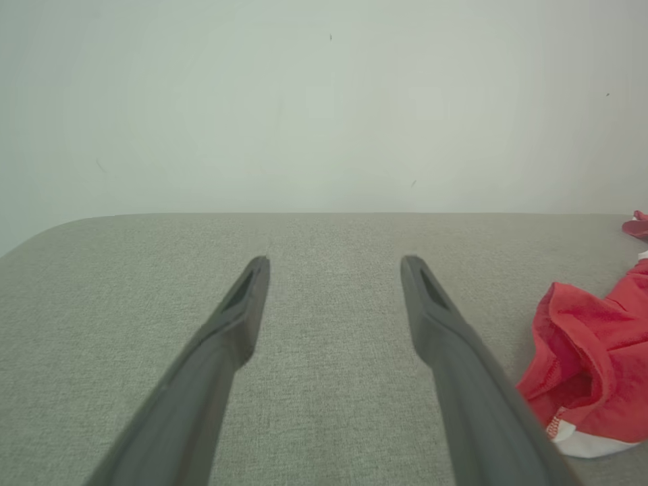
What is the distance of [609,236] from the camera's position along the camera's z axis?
1.515ft

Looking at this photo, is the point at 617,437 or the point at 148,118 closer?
the point at 617,437

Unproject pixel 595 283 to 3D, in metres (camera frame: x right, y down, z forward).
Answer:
(0.296, 0.044, 0.337)

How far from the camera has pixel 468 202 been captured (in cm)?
70.5

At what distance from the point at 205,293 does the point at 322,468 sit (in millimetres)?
182

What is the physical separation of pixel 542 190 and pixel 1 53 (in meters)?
1.041

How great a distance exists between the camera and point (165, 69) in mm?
544

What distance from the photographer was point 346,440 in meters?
0.194

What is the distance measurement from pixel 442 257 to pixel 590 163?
1.943 ft

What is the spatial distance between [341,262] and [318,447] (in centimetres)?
19.3

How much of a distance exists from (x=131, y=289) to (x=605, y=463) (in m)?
0.391

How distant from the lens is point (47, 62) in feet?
1.701

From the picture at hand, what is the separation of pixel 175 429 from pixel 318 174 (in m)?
0.612

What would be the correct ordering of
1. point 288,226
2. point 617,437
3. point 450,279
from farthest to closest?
point 288,226 > point 450,279 > point 617,437

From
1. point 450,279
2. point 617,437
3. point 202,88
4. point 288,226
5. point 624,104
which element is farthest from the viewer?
point 624,104

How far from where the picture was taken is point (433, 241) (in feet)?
1.322

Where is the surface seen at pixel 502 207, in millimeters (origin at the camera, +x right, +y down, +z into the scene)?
(398, -79, 715)

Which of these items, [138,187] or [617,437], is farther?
[138,187]

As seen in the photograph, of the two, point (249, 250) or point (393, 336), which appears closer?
point (393, 336)

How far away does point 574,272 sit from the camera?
1.169ft

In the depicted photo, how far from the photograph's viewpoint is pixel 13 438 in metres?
0.184

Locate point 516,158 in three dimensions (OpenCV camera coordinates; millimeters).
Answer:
(403, -179, 675)

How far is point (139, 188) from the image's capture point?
61.9 centimetres
